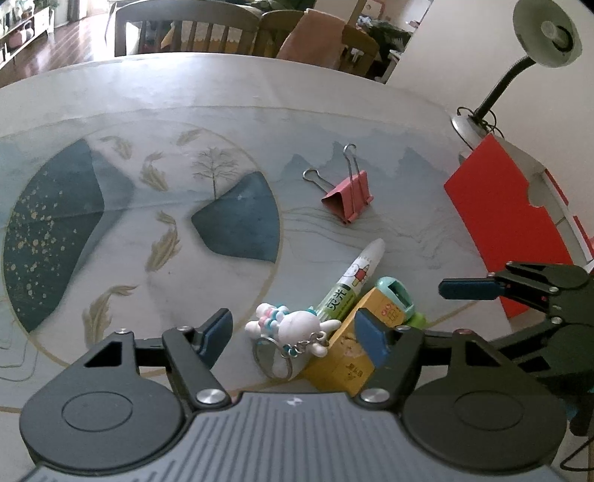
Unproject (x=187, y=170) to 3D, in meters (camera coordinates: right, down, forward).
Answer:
(-0.091, -0.059, 0.217)

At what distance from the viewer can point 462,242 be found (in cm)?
28.6

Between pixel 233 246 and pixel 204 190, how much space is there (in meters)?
0.056

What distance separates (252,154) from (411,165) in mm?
209

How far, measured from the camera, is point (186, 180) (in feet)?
0.693

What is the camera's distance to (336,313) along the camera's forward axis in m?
0.171

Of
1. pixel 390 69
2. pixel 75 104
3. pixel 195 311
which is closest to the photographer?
pixel 195 311

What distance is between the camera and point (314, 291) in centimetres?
19.4

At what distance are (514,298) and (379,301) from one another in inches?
4.31

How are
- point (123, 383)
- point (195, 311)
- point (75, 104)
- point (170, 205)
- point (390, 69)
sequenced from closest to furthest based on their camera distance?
1. point (123, 383)
2. point (195, 311)
3. point (170, 205)
4. point (75, 104)
5. point (390, 69)

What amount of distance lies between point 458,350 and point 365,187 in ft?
0.637

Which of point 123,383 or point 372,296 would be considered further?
point 372,296

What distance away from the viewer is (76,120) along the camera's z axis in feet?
0.685

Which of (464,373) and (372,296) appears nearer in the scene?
(464,373)

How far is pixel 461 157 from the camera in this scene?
1.414 feet

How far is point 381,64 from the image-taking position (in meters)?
2.657

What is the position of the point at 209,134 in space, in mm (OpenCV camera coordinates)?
(-85, -104, 250)

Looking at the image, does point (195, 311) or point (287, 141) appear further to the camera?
point (287, 141)

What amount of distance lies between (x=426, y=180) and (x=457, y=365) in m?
0.309

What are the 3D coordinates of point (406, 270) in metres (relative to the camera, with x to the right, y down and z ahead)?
(0.096, 0.026, 0.232)

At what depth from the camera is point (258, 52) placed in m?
0.708

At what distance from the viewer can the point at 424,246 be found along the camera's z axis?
25.8 cm

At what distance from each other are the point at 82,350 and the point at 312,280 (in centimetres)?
16.2
